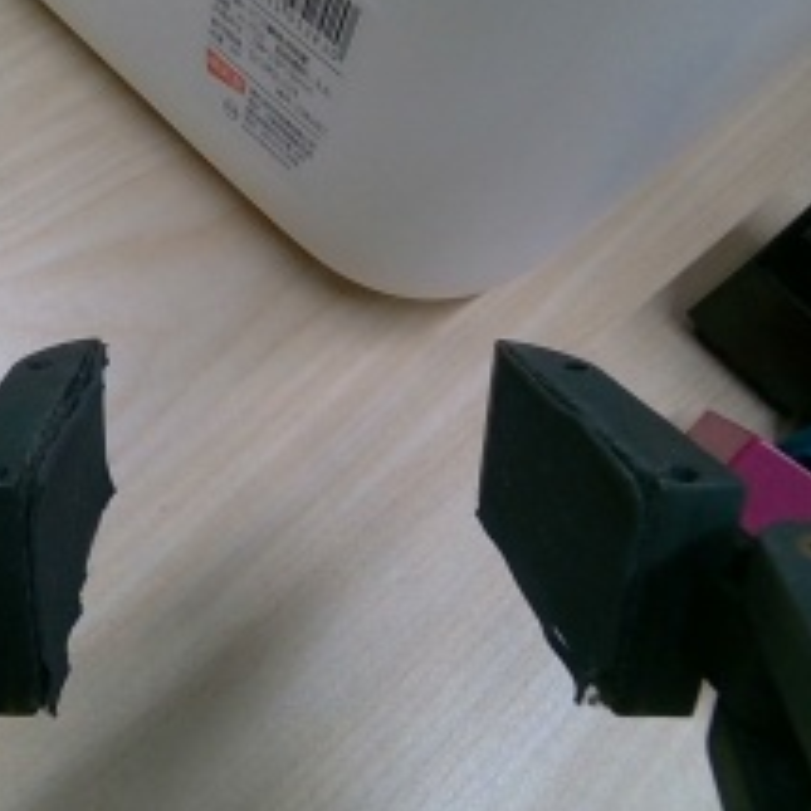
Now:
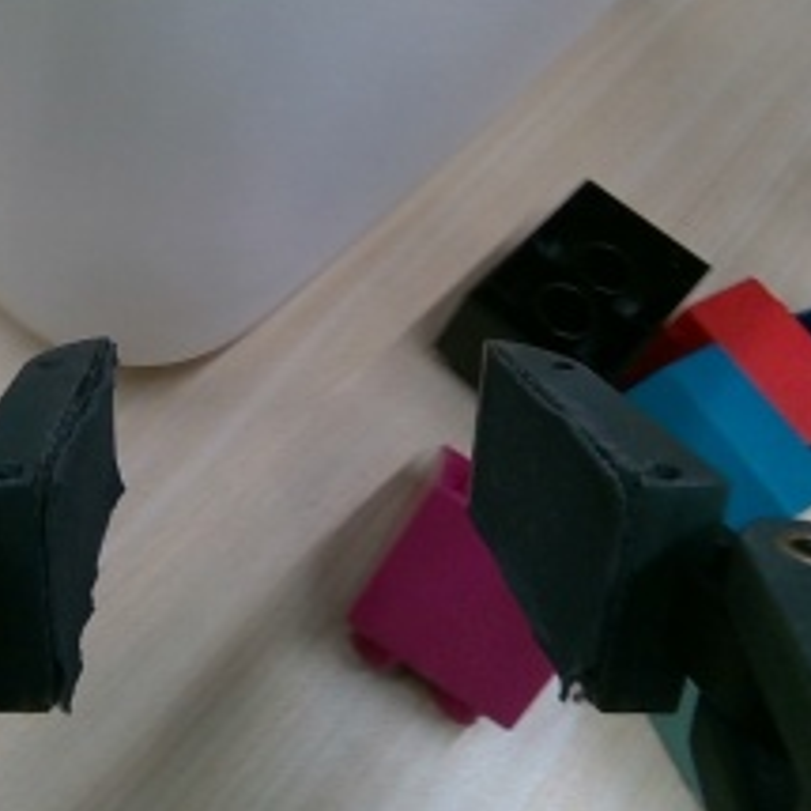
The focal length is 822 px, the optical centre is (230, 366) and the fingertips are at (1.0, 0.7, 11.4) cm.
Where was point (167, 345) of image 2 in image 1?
[443, 280]
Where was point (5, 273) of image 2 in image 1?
[317, 182]
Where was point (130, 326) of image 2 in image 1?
[407, 256]
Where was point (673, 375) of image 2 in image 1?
out of view
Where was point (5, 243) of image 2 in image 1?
[339, 149]
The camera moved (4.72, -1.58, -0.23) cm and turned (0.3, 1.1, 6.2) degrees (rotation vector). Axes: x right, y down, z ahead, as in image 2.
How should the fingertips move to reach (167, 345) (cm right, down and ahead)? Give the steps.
In image 1: (443, 280)
Lens distortion: small
Without the rotation = (443, 280) rotated by (-0.3, -1.1, -6.2) degrees = (416, 263)
Parallax in x = 416 - 167 = 249 px
Pixels from centre = 416 - 230 = 186 px
Depth = (focal length * move right - pixels from centre * move ahead) / parallax = (822 * 4.72 - 186 * (-0.23)) / 249 = (3879.84 - (-42.78)) / 249 = 3922.62 / 249 = 15.8 cm
Right of the camera = (x - centre x) * depth / focal length = (167 - 230) * 15.8 / 822 = -1.2 cm
Down from the camera = (y - centre y) * depth / focal length = (345 - 366) * 15.8 / 822 = -0.4 cm
From the fingertips = (right, down, depth) - fingertips = (-1.2, -0.4, 15.8) - (1.0, 0.7, 11.4) = (-2.2, -1.1, 4.4) cm
Between the fingers? no
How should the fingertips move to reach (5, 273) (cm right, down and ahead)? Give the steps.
In image 1: (317, 182)
Lens distortion: small
Without the rotation = (317, 182) rotated by (-0.3, -1.1, -6.2) degrees = (281, 179)
Parallax in x = 281 - 5 = 276 px
Pixels from centre = 281 - 230 = 51 px
Depth = (focal length * move right - pixels from centre * move ahead) / parallax = (822 * 4.72 - 51 * (-0.23)) / 276 = (3879.84 - (-11.73)) / 276 = 3891.57 / 276 = 14.1 cm
Right of the camera = (x - centre x) * depth / focal length = (5 - 230) * 14.1 / 822 = -3.9 cm
Down from the camera = (y - centre y) * depth / focal length = (273 - 366) * 14.1 / 822 = -1.6 cm
From the fingertips = (right, down, depth) - fingertips = (-3.9, -1.6, 14.1) - (1.0, 0.7, 11.4) = (-4.9, -2.3, 2.7) cm
Between the fingers? no
